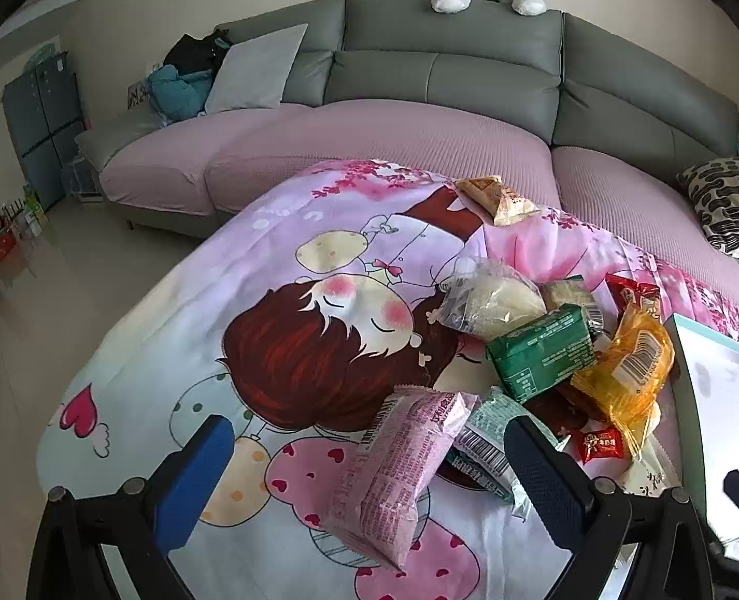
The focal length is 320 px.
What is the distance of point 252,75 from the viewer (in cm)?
92.3

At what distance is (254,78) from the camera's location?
924 mm

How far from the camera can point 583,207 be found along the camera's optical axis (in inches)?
17.59

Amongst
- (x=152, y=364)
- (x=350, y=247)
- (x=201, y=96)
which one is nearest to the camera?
(x=152, y=364)

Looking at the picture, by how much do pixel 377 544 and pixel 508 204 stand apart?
0.343 m

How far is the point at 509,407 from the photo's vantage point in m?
0.171

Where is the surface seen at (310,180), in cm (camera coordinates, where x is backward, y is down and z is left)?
(-40.6, -16.3, 8.0)

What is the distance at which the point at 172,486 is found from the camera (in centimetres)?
6.0

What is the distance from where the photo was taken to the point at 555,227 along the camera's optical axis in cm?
34.1

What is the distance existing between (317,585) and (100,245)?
1859mm

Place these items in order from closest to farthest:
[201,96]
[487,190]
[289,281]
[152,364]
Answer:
[152,364]
[289,281]
[487,190]
[201,96]

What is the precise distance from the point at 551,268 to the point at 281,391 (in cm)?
28.2

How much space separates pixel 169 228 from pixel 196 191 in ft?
0.877

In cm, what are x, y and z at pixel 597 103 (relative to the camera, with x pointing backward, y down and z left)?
(-63.6, -61.7, -68.3)

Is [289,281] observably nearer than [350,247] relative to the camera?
Yes

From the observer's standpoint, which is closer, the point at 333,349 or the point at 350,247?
the point at 333,349

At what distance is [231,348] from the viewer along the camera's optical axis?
0.218m

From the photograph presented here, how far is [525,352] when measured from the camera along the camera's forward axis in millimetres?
180

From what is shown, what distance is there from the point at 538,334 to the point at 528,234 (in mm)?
190

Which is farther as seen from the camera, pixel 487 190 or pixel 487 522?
pixel 487 190

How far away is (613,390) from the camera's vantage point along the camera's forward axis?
0.141 meters

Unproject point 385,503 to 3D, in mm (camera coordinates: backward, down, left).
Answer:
(-118, 88, -7)

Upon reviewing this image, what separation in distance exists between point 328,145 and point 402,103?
1.331 ft
